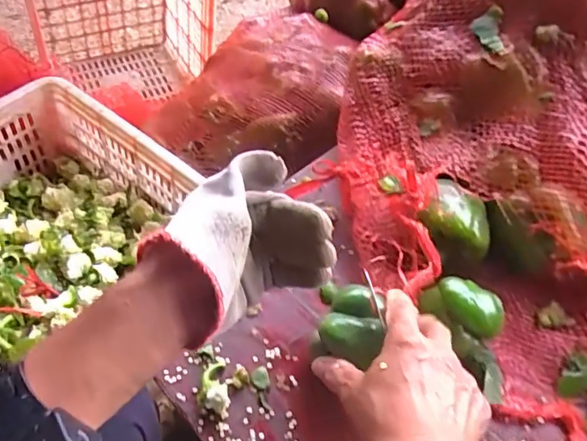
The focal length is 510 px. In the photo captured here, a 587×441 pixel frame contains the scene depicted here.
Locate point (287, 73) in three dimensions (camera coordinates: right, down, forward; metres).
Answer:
(-0.014, -0.234, 0.802)

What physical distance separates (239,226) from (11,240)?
562 millimetres

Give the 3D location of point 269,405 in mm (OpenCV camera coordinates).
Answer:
(-25, 163, 464)

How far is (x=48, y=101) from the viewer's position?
0.780 metres

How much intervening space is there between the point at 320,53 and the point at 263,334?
0.481m

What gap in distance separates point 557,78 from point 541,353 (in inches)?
10.52

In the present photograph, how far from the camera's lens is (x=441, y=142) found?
589 mm

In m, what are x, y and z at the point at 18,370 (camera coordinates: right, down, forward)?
(-0.165, 0.090, 0.286)

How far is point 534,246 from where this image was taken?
532 millimetres

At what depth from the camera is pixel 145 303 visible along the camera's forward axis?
0.305m

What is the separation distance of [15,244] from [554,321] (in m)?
0.685

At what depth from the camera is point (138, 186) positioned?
2.542 feet

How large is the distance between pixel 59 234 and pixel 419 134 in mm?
510

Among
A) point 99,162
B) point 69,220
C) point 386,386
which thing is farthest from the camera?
point 99,162

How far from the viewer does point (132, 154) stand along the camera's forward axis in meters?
0.762

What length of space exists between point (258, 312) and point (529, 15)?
0.414 meters

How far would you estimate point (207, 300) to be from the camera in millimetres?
314

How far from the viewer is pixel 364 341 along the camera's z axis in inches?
17.18

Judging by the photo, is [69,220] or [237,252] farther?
[69,220]

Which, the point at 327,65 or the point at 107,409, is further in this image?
the point at 327,65

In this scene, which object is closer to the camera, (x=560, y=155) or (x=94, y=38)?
(x=560, y=155)

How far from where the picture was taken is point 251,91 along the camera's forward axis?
2.670 feet

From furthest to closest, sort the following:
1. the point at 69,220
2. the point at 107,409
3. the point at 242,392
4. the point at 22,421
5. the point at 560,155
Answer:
1. the point at 69,220
2. the point at 560,155
3. the point at 242,392
4. the point at 107,409
5. the point at 22,421
